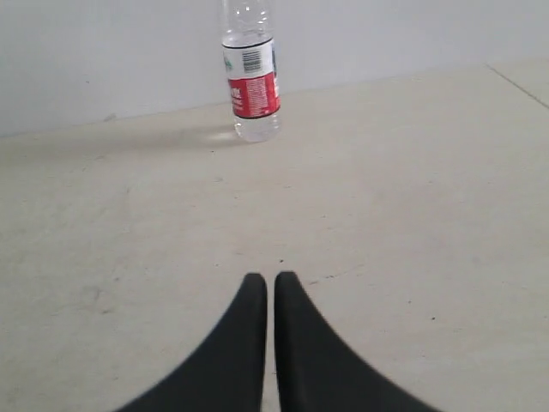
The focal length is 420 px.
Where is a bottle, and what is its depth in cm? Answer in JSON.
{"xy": [249, 46], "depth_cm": 49.3}
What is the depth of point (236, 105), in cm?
54.4
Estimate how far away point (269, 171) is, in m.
0.50
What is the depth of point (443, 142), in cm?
50.4
